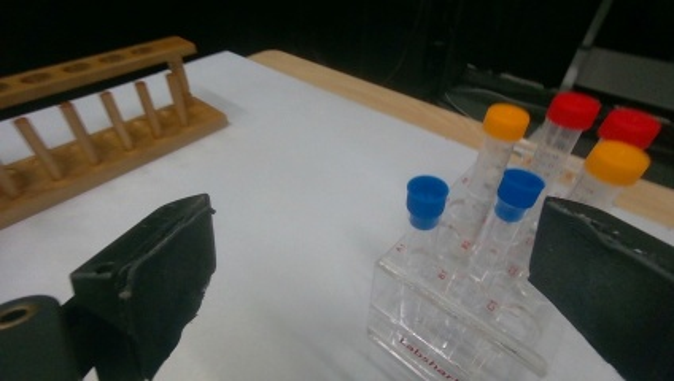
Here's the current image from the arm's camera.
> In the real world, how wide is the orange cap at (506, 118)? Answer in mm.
20 mm
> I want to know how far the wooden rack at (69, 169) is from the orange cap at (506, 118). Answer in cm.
35.1 cm
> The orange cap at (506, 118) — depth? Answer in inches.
6.8 in
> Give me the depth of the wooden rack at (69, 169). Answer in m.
0.306 m
